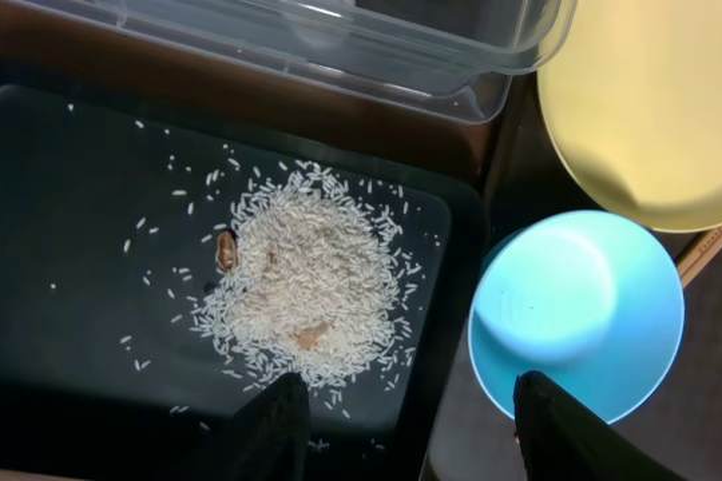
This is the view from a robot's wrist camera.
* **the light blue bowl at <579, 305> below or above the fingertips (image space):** above
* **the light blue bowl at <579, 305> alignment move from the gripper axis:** 10.7 centimeters right, 8.3 centimeters down
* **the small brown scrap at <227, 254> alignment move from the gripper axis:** 9.9 centimeters left, 4.0 centimeters down
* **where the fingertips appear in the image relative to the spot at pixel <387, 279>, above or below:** below
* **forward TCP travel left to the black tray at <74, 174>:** 14.7 centimeters
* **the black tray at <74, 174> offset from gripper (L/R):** 17.5 centimeters left
